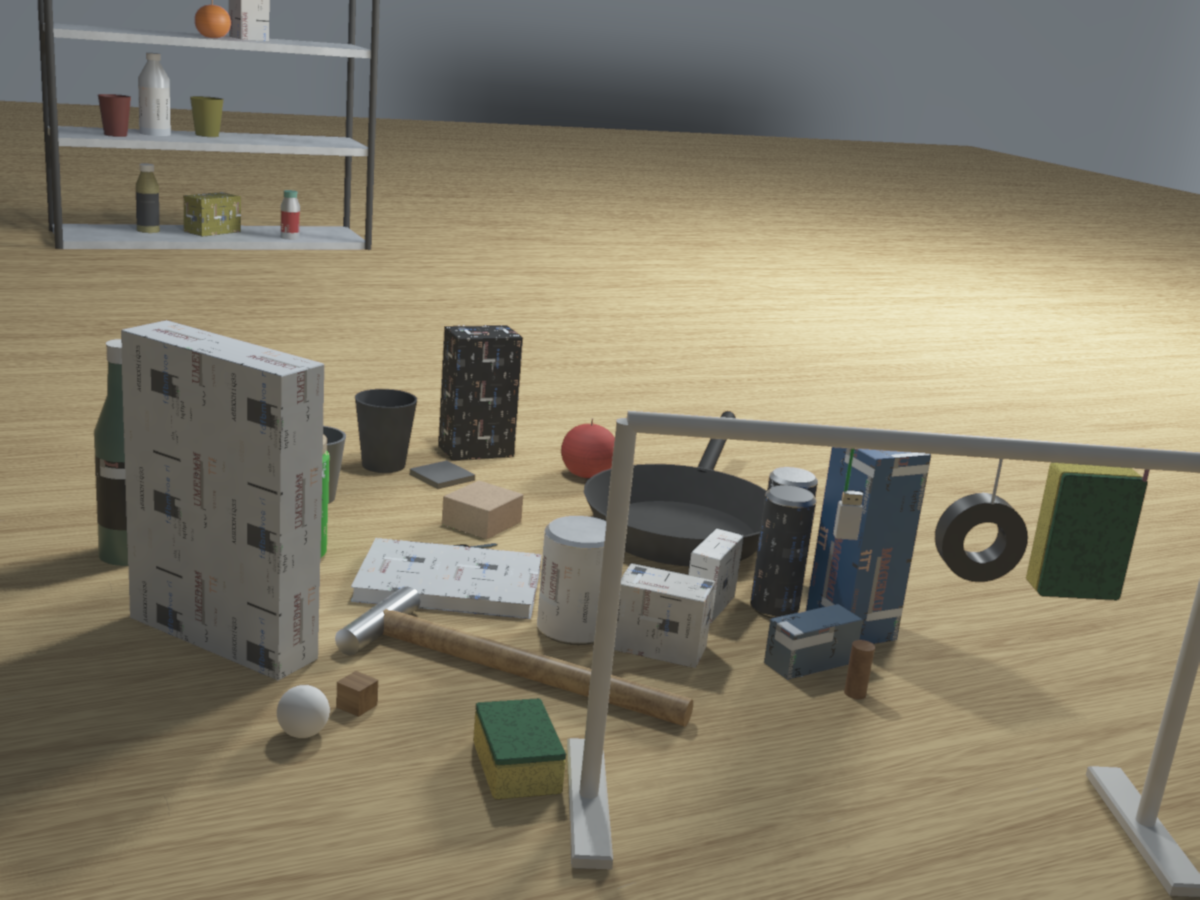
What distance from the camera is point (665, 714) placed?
1146 mm

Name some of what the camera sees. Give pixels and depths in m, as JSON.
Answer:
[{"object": "sponge", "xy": [1085, 531], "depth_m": 0.966}, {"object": "can", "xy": [571, 579], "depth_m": 1.250}]

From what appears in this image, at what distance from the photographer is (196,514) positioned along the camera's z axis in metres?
1.163

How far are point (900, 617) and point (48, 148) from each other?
88.59 inches

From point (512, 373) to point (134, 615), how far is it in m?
0.638

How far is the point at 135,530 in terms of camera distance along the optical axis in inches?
47.68

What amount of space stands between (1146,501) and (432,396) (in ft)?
3.448

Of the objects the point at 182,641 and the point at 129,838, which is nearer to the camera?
the point at 129,838

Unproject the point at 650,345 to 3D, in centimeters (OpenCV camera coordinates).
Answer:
(9.3, -19.3, 240.5)

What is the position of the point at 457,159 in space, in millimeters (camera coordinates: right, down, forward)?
(-507, -1035, 4633)

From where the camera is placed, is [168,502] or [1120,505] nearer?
[1120,505]

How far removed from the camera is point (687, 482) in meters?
1.661

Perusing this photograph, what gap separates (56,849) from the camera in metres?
0.920

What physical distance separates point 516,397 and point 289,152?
4.509 feet

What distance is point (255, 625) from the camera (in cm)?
116.0

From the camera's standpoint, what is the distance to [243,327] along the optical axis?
2.266 meters

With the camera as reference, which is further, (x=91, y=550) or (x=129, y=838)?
(x=91, y=550)

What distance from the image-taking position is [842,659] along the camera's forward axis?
4.209 feet
